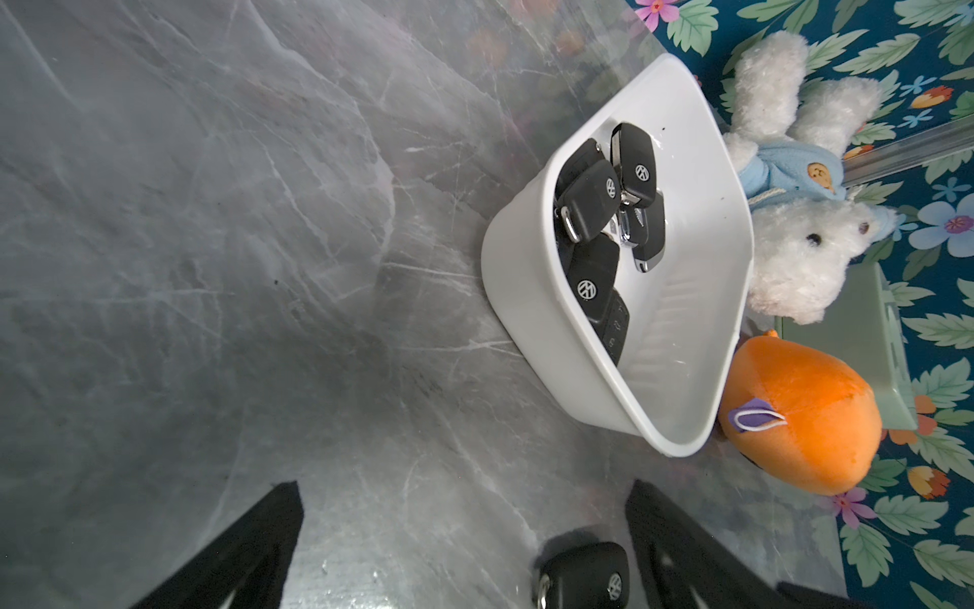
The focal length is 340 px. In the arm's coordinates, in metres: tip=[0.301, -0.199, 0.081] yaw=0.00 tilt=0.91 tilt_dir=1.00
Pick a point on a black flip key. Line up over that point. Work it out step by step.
Black flip key: pixel (590, 199)
Going straight down, the gripper lands at: (382, 464)
Error right in the image ~ 0.108 m
Error up in the image ~ 0.138 m
Image right, in the arm's axes = (cos(yaw), sin(yaw)) = (cos(0.00), sin(0.00)) = (1.000, 0.000)
Image up, in the arm's axes = (-sin(yaw), cos(yaw)) = (0.000, 1.000)
Move = error right * image right + error up * image up = 0.108 * (1.000, 0.000) + 0.138 * (0.000, 1.000) = (0.108, 0.138) m
Goal = tip + move = (0.301, -0.199) + (0.108, 0.138) = (0.409, -0.061) m
Length of the move = sqrt(0.108**2 + 0.138**2) = 0.175 m
Lined up before moving (within 0.02 m)? 0.175 >= 0.02, so no
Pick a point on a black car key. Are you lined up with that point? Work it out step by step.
Black car key: pixel (634, 159)
Going straight down, the gripper lands at: (382, 464)
Error right in the image ~ 0.168 m
Error up in the image ~ 0.189 m
Image right, in the arm's axes = (cos(yaw), sin(yaw)) = (cos(0.00), sin(0.00)) = (1.000, 0.000)
Image up, in the arm's axes = (-sin(yaw), cos(yaw)) = (0.000, 1.000)
Move = error right * image right + error up * image up = 0.168 * (1.000, 0.000) + 0.189 * (0.000, 1.000) = (0.168, 0.189) m
Goal = tip + move = (0.301, -0.199) + (0.168, 0.189) = (0.469, -0.010) m
Length of the move = sqrt(0.168**2 + 0.189**2) = 0.253 m
Lined up (within 0.02 m)? 0.253 >= 0.02, so no
